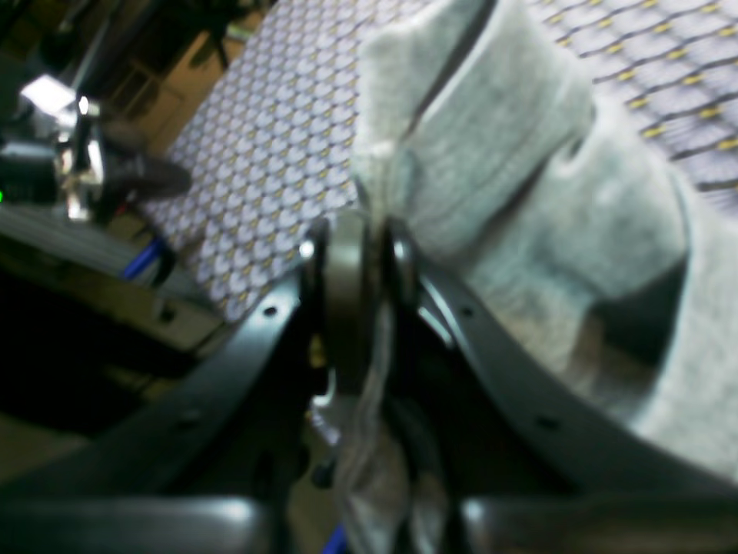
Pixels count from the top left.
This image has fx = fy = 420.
Query: Depth to the surface at (698, 60), please. In inches, please. Reply in plain English.
Result: The scene depth at the surface at (698, 60) is 9.5 in.
Query: distance between the surface at (308, 95) and the surface at (174, 177), in inches? Reply in plain English.
Result: A straight line from the surface at (308, 95) to the surface at (174, 177) would be 6.9 in long.
Query: How much distance separates the camera from the surface at (308, 95), in inches? Reply in plain English.
Result: The distance between the camera and the surface at (308, 95) comes out to 19.1 in.
Query: Where along the depth axis is the surface at (204, 121), counting from the camera, in inches? Reply in plain English.
Result: The range from the camera to the surface at (204, 121) is 23.5 in.
Query: Say whether the surface at (232, 192) sits closer to the lens than the surface at (292, 226) does.
Result: no
